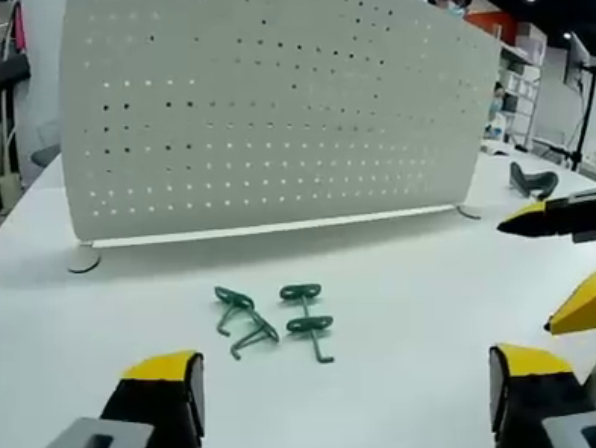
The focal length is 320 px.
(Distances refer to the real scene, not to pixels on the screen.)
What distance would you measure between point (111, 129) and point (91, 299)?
188mm

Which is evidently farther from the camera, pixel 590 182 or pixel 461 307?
pixel 590 182

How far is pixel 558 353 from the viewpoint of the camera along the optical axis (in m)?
0.25

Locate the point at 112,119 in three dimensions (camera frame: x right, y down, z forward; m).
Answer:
(-0.217, -0.114, 0.310)

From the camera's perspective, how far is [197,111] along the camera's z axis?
34.8 centimetres

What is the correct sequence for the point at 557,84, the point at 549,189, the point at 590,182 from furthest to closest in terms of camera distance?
the point at 557,84 > the point at 590,182 > the point at 549,189

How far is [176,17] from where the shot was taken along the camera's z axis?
0.28 meters

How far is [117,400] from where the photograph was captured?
0.243ft

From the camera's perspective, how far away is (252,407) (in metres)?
0.22

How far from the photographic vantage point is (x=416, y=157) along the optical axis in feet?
1.68

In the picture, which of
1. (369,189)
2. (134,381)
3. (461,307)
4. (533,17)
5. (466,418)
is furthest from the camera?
(533,17)

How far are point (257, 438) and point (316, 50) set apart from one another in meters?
0.41

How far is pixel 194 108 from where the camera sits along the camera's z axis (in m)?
0.34

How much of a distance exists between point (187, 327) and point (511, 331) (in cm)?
34.8

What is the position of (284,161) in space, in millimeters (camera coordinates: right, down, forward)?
(-19, -83, 423)

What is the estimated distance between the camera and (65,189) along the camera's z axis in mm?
320

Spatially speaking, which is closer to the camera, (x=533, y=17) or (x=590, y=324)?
(x=590, y=324)

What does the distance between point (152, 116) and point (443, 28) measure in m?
0.45

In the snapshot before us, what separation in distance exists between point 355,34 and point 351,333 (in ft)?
1.20

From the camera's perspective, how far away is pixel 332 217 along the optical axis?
0.50m

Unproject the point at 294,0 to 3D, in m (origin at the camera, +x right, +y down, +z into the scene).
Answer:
(-0.013, -0.267, 0.320)

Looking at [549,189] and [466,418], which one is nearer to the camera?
[466,418]

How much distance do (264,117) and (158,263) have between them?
22.1 cm
